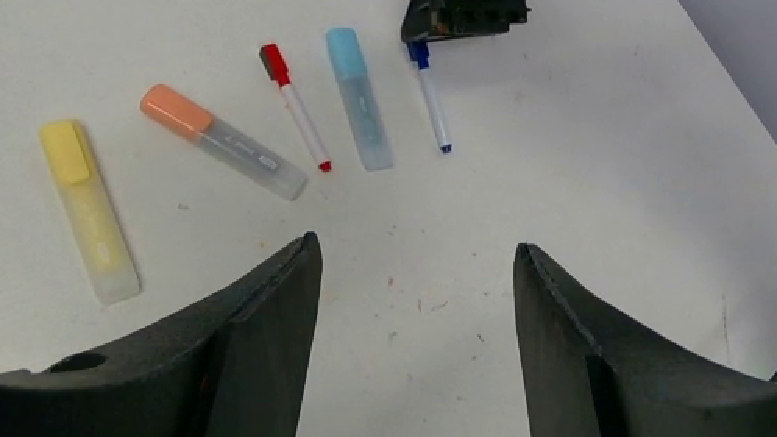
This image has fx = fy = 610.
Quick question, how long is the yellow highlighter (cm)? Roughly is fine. about 12cm
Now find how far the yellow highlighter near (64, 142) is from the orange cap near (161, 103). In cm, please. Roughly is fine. about 6cm
